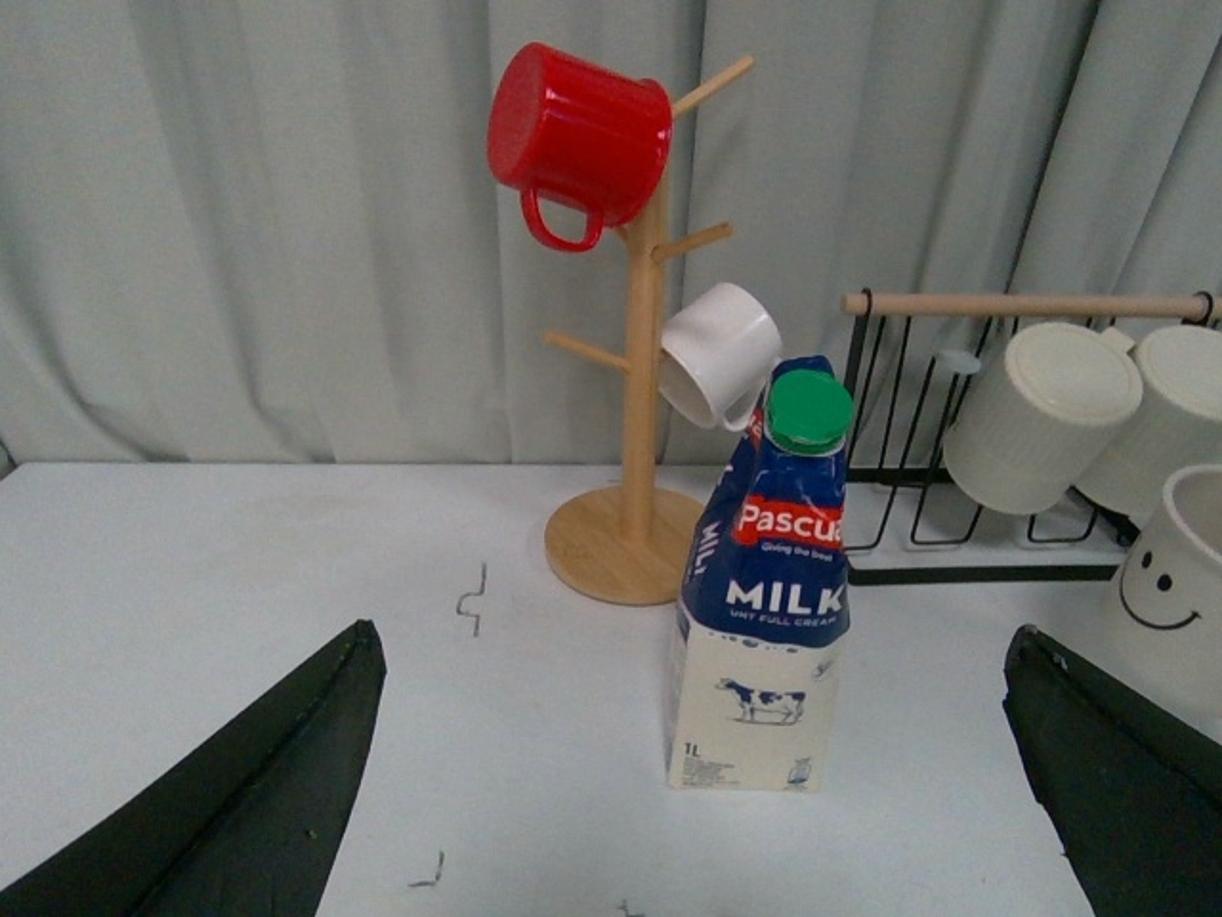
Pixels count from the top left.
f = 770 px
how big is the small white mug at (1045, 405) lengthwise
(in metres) 0.128 m.
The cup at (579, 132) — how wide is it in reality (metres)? 0.087 m.
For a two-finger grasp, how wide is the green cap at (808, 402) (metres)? 0.030 m.
